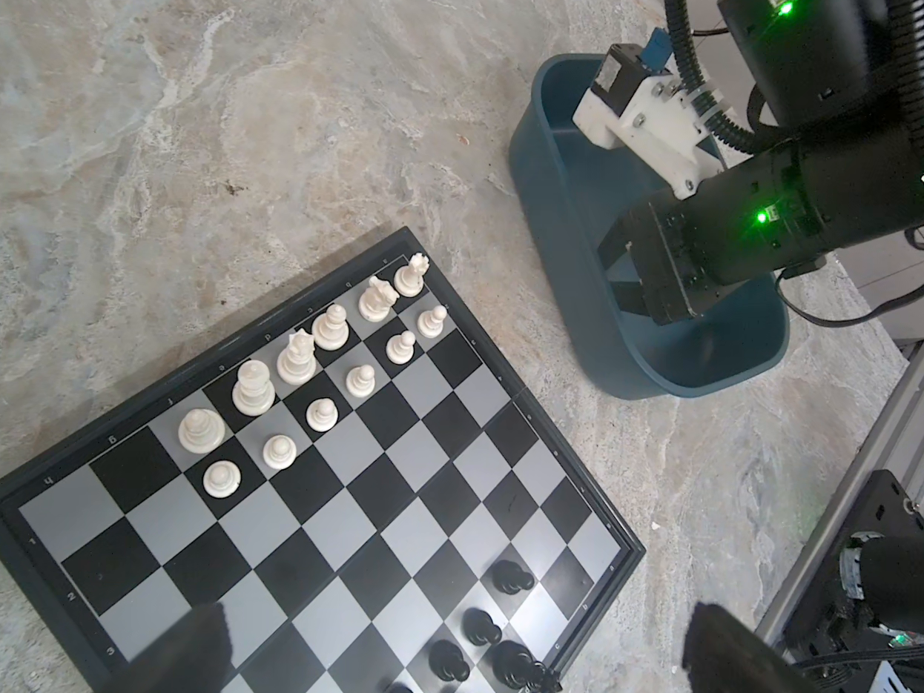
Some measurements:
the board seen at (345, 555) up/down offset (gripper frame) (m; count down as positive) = 0.115
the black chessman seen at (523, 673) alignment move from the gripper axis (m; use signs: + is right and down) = (0.038, 0.178)
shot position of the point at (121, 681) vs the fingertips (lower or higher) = lower
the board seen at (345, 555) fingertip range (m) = 0.176
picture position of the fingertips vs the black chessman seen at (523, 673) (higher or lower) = higher
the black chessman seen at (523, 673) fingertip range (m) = 0.209
